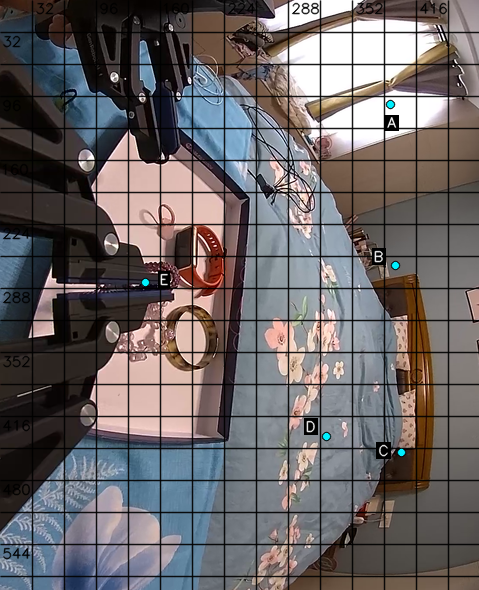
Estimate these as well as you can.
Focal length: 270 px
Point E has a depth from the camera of 0.3 ft.
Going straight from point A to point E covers 9.3 ft.
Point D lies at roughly 2.4 ft from the camera.
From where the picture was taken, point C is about 4.6 ft away.
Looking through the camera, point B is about 7.3 ft away.
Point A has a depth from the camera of 5.7 ft.
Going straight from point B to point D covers 6.8 ft.
